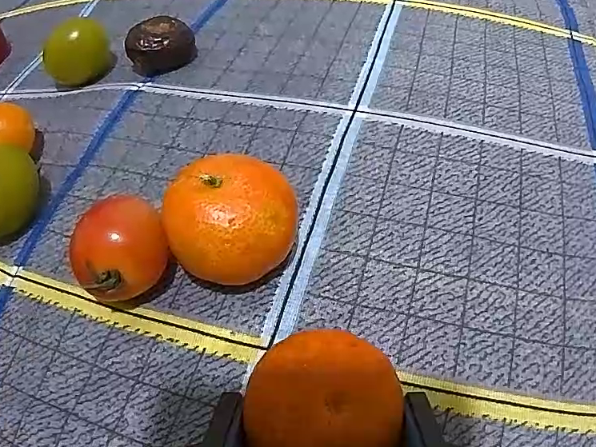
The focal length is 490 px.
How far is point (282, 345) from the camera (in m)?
0.114
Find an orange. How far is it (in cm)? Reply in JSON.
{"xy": [322, 397], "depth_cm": 10.2}
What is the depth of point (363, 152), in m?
0.180
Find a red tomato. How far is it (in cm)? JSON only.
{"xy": [117, 253], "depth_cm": 13.1}
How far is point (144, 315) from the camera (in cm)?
14.7
